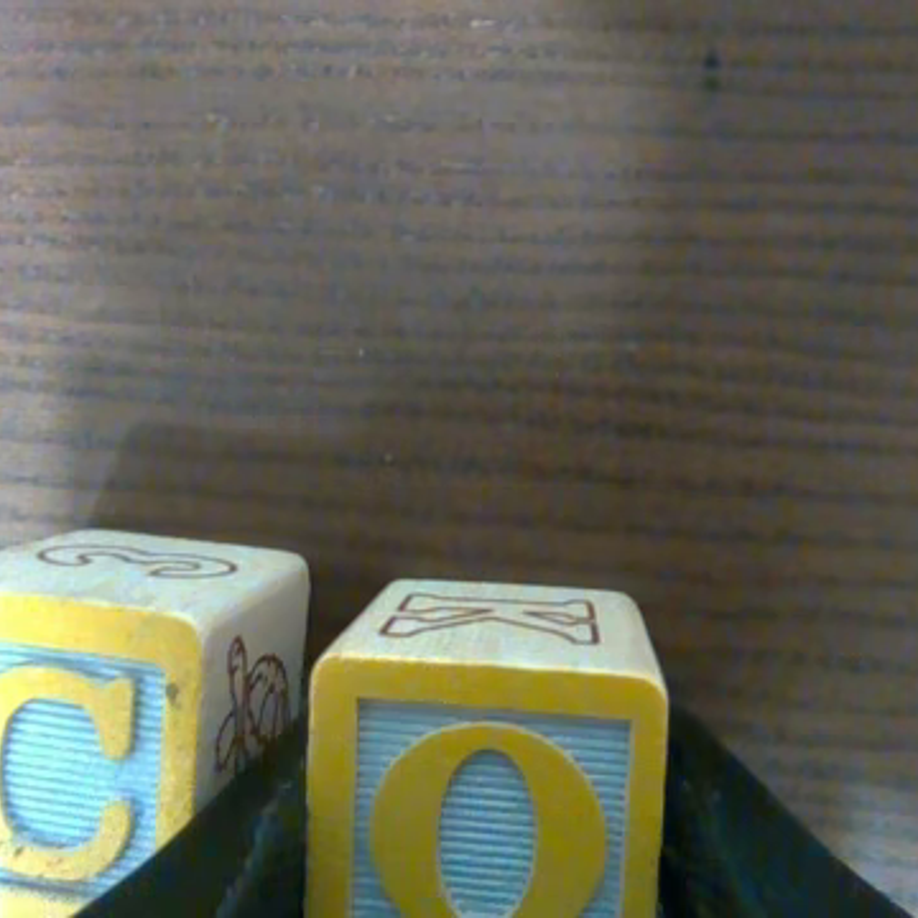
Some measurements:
Compute the displacement from the fingertips to the cube at (490,697) in the end-effector frame.
A: right 0 cm / down 2 cm / back 2 cm
B: right 0 cm / up 2 cm / back 2 cm
B
